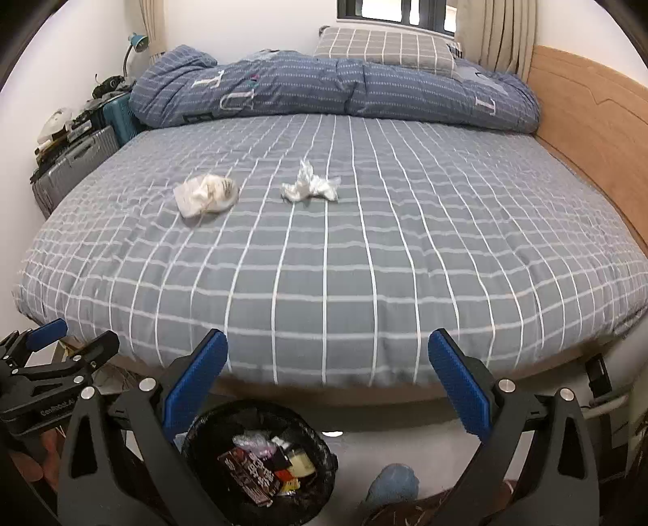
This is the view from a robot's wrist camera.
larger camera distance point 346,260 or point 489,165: point 489,165
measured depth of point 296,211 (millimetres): 352
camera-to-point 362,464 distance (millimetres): 501
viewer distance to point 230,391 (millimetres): 370
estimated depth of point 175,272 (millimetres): 264
